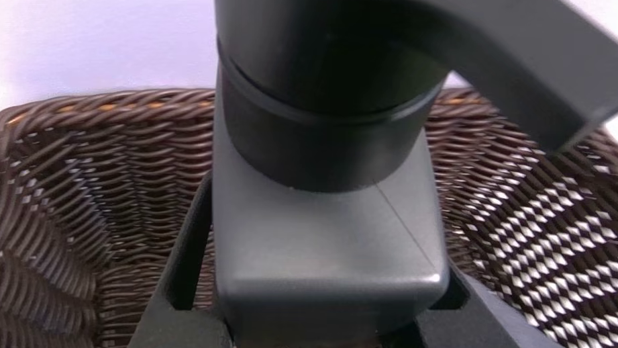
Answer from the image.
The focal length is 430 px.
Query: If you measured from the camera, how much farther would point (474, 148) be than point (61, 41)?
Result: 91 millimetres.
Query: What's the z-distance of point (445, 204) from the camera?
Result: 288 millimetres.
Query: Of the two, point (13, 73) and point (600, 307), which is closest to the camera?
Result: Point (13, 73).
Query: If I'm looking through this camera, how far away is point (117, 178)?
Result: 202 millimetres.
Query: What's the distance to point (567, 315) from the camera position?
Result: 239 millimetres.
